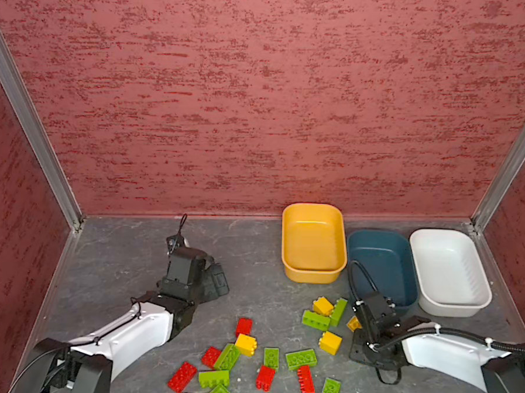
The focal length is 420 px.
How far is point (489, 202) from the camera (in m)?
1.20
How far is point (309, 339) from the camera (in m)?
0.99
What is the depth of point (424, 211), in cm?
127.2
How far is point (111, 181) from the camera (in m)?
1.17
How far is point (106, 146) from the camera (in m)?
1.08
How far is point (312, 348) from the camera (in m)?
0.96
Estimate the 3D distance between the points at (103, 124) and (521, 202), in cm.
107.6
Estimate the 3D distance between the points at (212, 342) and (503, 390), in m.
0.64
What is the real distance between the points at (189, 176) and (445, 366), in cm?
80.9
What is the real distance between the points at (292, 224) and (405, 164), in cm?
34.2
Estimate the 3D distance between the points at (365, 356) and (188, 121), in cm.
67.6
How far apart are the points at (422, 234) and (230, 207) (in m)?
0.54
